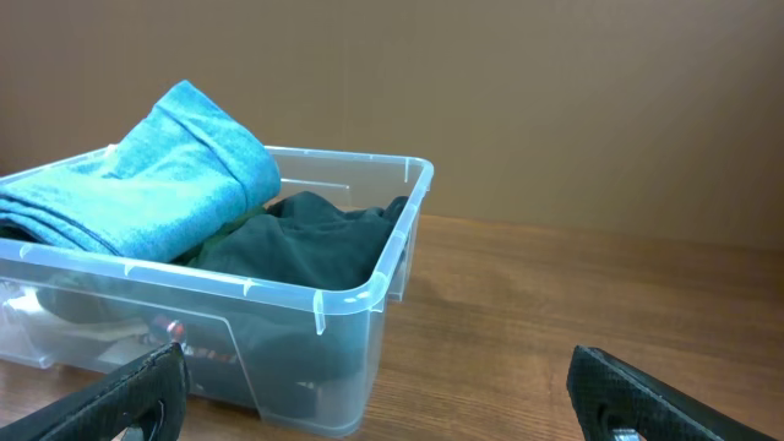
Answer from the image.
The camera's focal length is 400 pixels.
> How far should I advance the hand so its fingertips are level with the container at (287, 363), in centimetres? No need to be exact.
12 centimetres.
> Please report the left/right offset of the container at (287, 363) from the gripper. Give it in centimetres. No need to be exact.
Left: 6 centimetres.
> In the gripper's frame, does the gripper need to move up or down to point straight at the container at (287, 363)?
Down.
